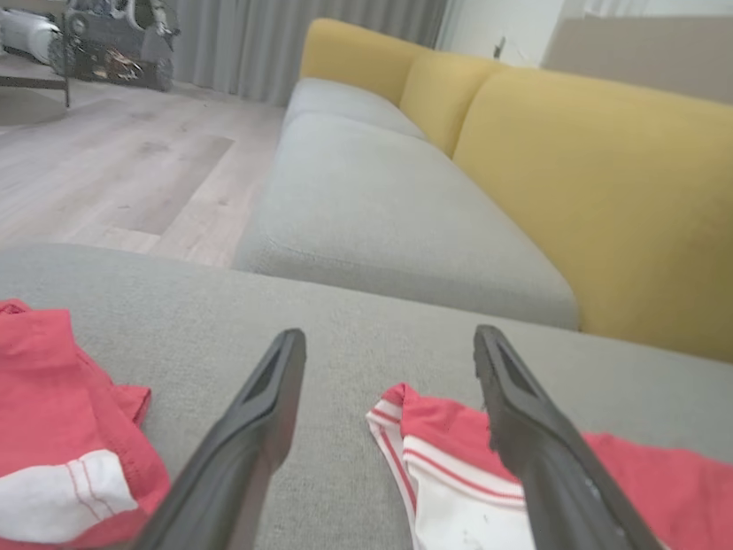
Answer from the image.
What's the camera depth reading for the surface at <379, 174>?
921 millimeters

At what distance from the camera does the surface at <77, 444> appear?
196 millimeters

What depth does the camera see the surface at <664, 174> at?
654 millimeters

Can you tell me which is farther away, the surface at <20, 453> or the surface at <273, 136>?
the surface at <273, 136>

How far would I have to move to get from the surface at <664, 174> to the surface at <466, 290> in a straight line?
361 millimeters

